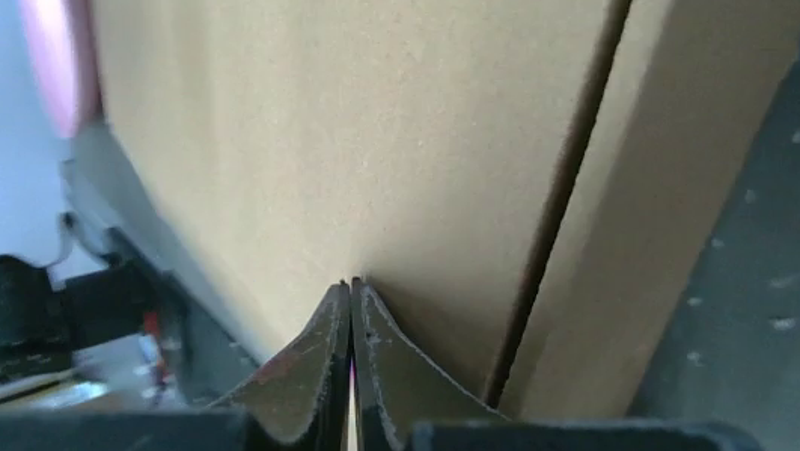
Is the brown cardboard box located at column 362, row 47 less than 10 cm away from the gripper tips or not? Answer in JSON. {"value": true}
